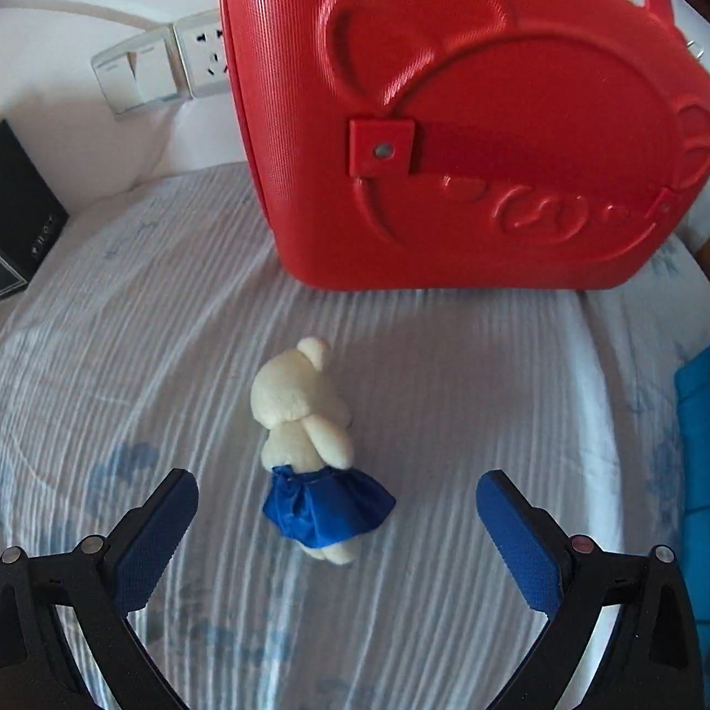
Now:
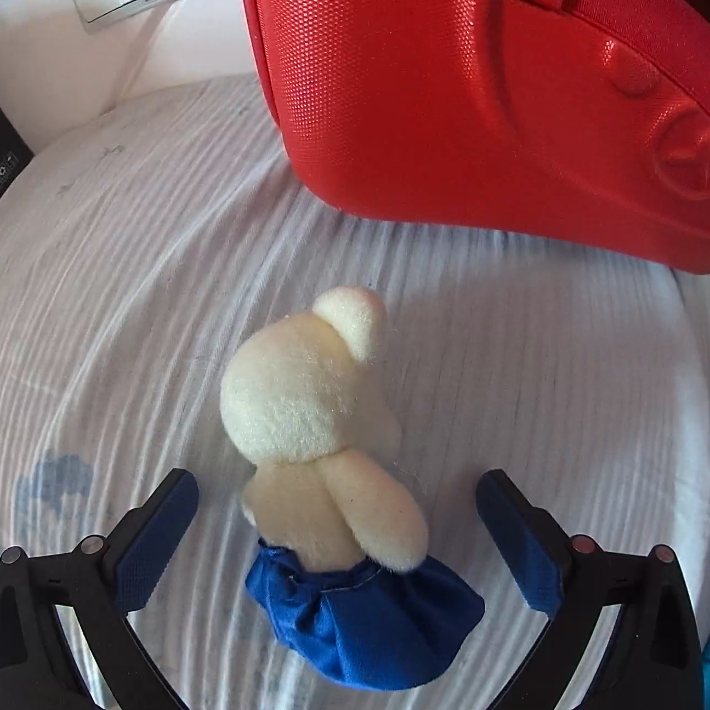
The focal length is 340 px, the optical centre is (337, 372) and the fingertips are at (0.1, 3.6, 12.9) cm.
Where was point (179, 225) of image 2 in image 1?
[212, 291]
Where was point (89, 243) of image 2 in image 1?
[144, 298]
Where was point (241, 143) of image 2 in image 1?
[247, 229]
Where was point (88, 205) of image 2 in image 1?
[138, 269]
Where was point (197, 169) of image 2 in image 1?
[219, 249]
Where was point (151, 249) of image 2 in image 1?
[195, 307]
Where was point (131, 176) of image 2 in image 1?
[170, 250]
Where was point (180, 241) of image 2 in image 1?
[215, 302]
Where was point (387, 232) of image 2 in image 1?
[344, 298]
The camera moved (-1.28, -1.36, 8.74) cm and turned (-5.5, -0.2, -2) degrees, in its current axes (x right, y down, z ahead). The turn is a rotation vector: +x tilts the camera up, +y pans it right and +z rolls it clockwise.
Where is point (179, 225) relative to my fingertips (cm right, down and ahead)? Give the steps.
Match in image 1: (212, 291)
Lens distortion: too large to triangulate
Depth by eye ≈ 13.9 cm
Right of the camera ≈ -7.6 cm
Down from the camera ≈ -7.0 cm
From the fingertips = (right, down, depth) − fingertips = (-7.6, -7.0, 13.9) − (0.1, 3.6, 12.9) = (-7.7, -10.6, 1.0) cm
Between the fingers? no
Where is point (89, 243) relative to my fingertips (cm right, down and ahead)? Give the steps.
Match in image 1: (144, 298)
Lens distortion: too large to triangulate
Depth by eye ≈ 14.0 cm
Right of the camera ≈ -13.7 cm
Down from the camera ≈ -7.1 cm
From the fingertips = (right, down, depth) − fingertips = (-13.7, -7.1, 14.0) − (0.1, 3.6, 12.9) = (-13.8, -10.7, 1.1) cm
Between the fingers? no
